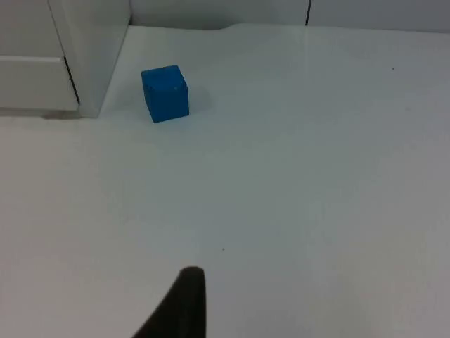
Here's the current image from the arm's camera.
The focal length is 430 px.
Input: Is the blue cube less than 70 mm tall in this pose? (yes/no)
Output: yes
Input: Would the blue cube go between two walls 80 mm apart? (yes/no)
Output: yes
